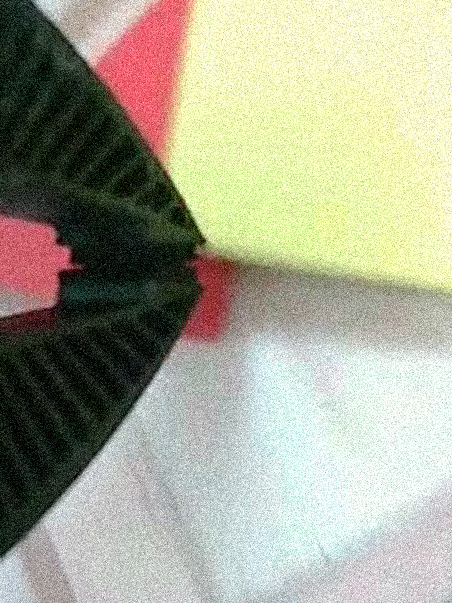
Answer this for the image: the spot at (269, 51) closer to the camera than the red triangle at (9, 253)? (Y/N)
Y
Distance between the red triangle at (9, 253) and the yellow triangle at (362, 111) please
0.066 m
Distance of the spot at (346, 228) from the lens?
0.117 m
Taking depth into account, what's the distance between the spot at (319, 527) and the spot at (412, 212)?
0.043 m
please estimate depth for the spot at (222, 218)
0.128 m
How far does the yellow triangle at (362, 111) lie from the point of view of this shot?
0.118 m
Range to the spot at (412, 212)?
0.112 m
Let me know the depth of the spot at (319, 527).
0.120 m
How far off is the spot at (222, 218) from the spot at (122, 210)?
0.021 m
